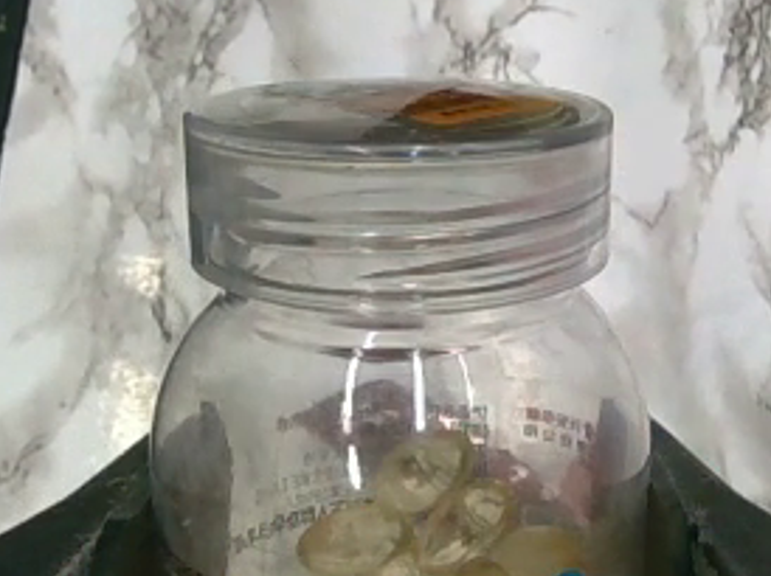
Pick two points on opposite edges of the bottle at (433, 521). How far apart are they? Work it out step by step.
Physical span ≈ 4.6 cm
Opposite edges: (156, 521), (642, 521)
Span in the image = 642 − 156 = 486 px
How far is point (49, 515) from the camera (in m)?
0.11
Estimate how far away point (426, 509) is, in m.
0.09
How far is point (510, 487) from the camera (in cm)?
9.3
